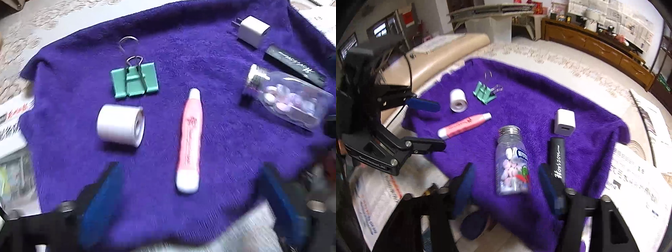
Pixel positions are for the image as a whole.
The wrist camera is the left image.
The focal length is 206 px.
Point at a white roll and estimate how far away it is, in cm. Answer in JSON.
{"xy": [121, 124], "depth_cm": 14.4}
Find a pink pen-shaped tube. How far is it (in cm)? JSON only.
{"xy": [190, 142], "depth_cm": 15.4}
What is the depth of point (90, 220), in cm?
7.0
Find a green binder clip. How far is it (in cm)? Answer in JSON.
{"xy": [134, 82], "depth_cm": 18.2}
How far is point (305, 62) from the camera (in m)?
0.22
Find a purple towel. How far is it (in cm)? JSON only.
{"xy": [214, 65], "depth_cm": 20.7}
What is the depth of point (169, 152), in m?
0.16
